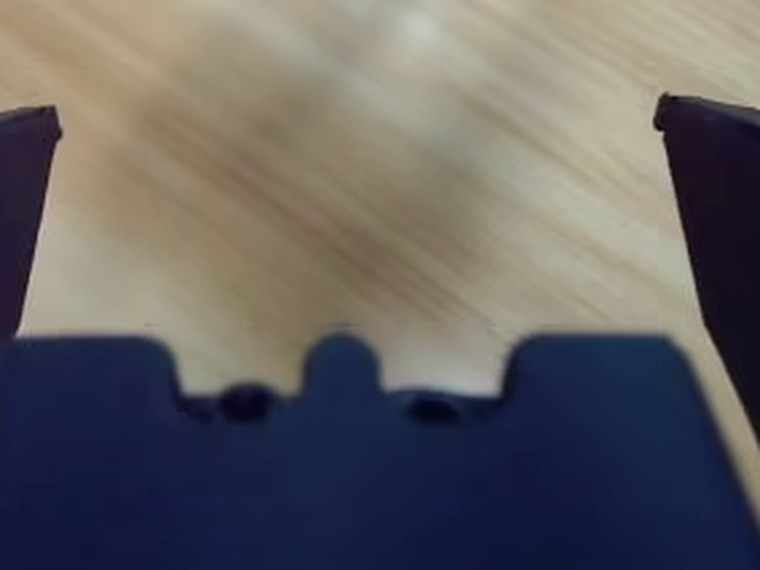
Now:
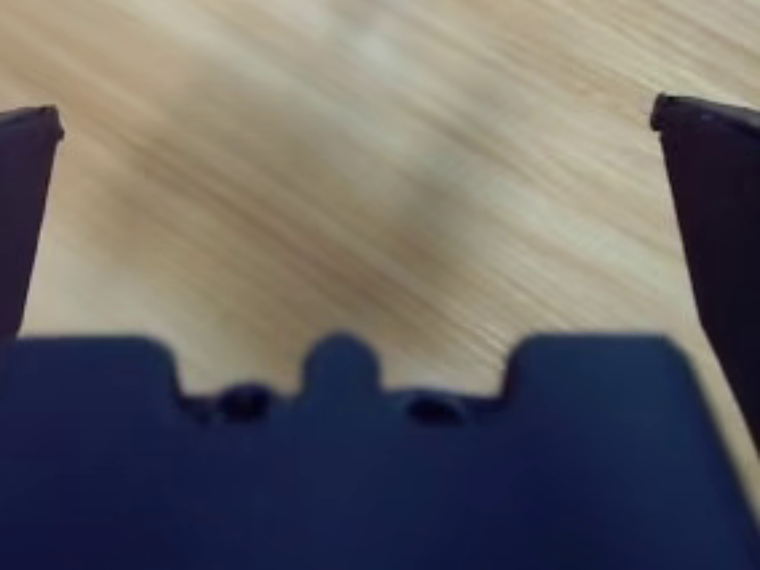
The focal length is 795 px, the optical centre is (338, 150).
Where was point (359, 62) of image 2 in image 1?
[408, 45]
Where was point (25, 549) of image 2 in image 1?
on the gripper
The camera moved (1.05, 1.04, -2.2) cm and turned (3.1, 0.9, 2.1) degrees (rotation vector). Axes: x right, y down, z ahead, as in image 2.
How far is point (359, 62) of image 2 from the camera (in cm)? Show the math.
In image 1: (408, 45)
Lens distortion: small
Without the rotation = (408, 45) rotated by (-3.1, -0.9, -2.1) degrees = (392, 86)
Disparity in x = 392 - 359 = 33 px
Pixels from centre = 392 - 338 = 54 px
Depth = (focal length × move right - pixels from centre × move ahead) / disparity = (795 × 1.05 - 54 × (-2.2)) / 33 = (834.75 - (-118.8)) / 33 = 953.55 / 33 = 28.9 cm
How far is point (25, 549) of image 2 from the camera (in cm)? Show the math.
In image 1: it moves with the camera, so can't triangulate
Estimated depth ≈ 4.6 cm
